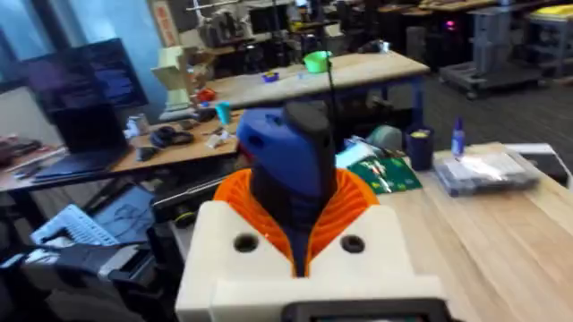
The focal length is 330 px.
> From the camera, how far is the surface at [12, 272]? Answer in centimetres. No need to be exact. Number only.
48
